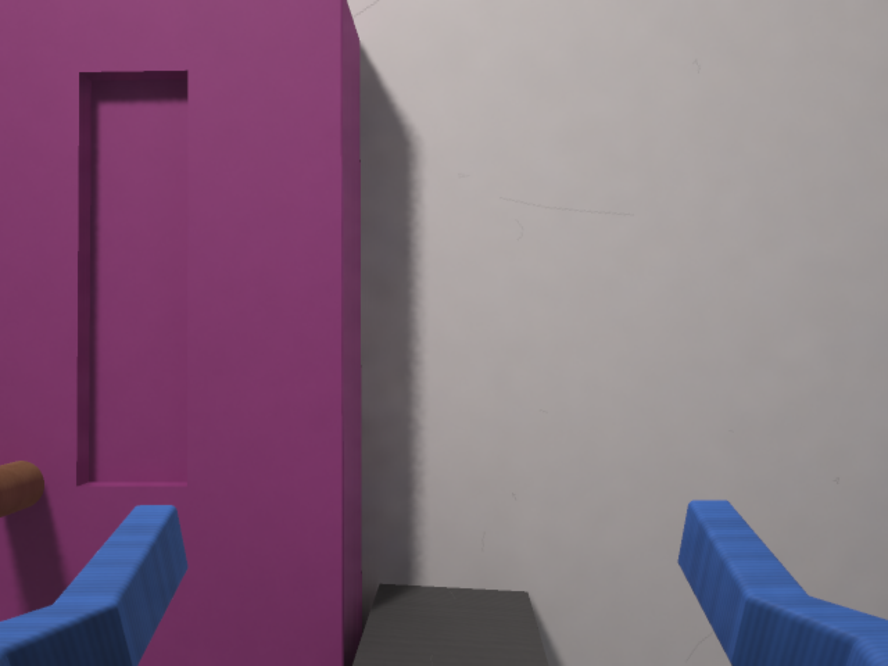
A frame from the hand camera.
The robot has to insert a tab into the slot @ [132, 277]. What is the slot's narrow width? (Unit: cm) 3cm
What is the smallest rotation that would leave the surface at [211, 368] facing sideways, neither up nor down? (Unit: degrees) 90°
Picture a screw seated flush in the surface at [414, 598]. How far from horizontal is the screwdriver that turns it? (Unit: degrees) 0°
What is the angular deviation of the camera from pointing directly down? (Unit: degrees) 2°
